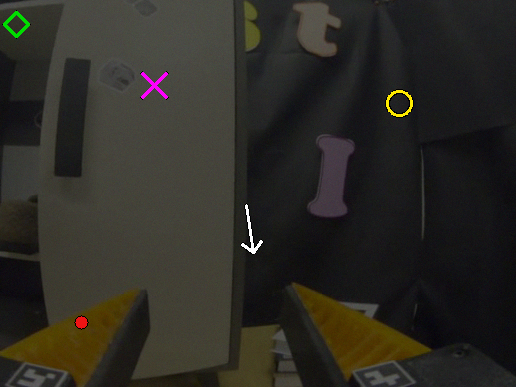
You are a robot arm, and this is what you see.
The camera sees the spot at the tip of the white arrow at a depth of 105 centimeters.
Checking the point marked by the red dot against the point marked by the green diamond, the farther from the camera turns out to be the point marked by the green diamond.
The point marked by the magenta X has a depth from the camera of 40 centimeters.
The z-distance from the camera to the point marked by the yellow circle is 107 centimeters.
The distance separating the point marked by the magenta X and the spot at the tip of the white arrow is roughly 77 centimeters.
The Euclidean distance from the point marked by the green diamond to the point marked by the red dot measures 63 centimeters.
